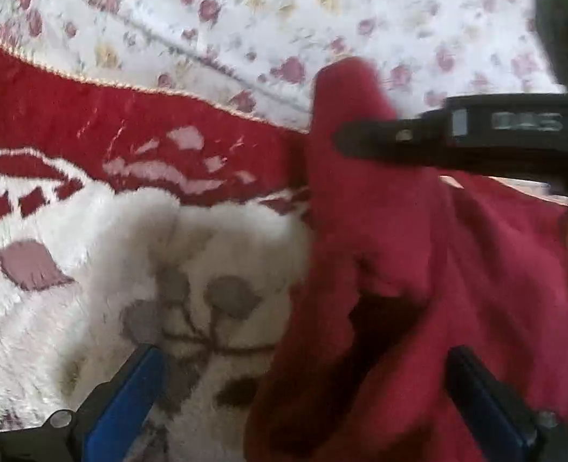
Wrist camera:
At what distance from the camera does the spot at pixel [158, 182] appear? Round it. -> Around 0.19 meters.
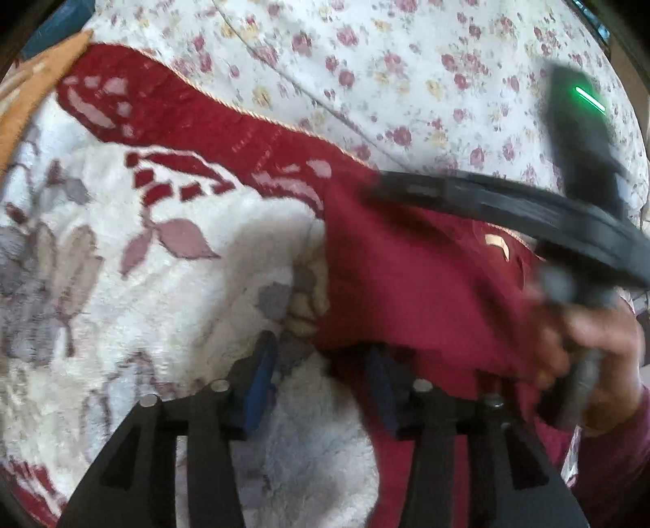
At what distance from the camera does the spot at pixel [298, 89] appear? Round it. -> Around 0.23 meters.
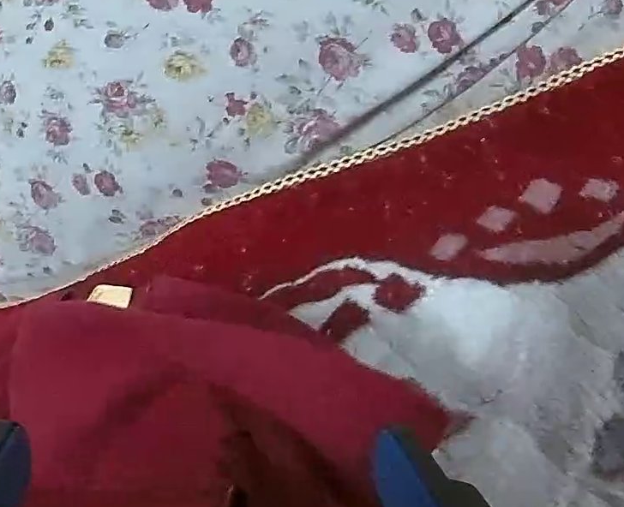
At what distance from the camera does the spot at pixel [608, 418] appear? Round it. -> Around 0.16 meters.
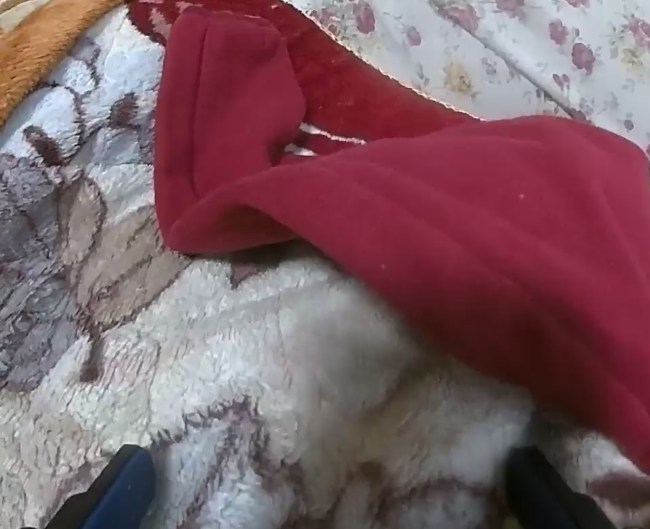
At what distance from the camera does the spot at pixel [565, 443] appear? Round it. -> Around 0.10 meters.
